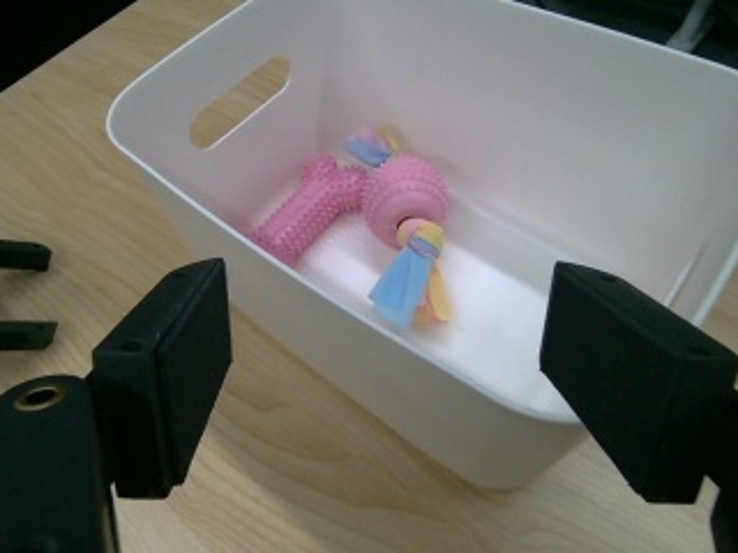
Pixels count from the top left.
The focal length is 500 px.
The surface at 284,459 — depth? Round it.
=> Approx. 29 centimeters
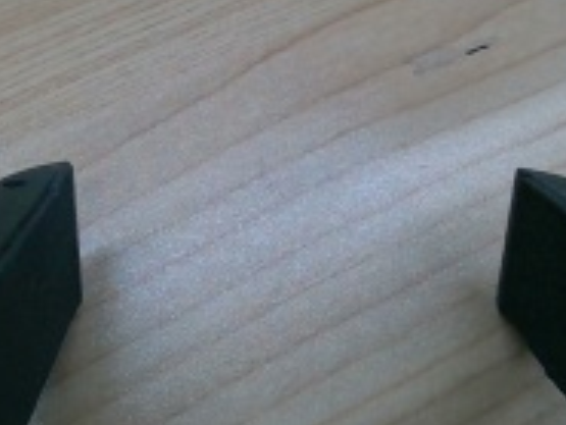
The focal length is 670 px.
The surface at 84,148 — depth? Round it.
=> Approx. 12 centimeters
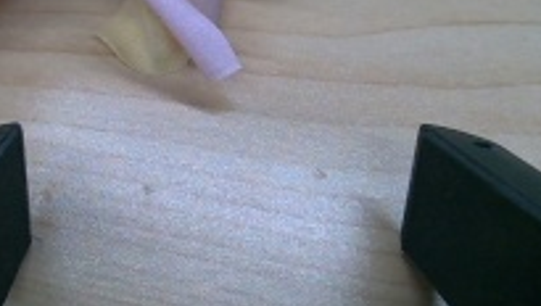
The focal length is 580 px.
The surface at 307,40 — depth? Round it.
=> Approx. 13 centimeters
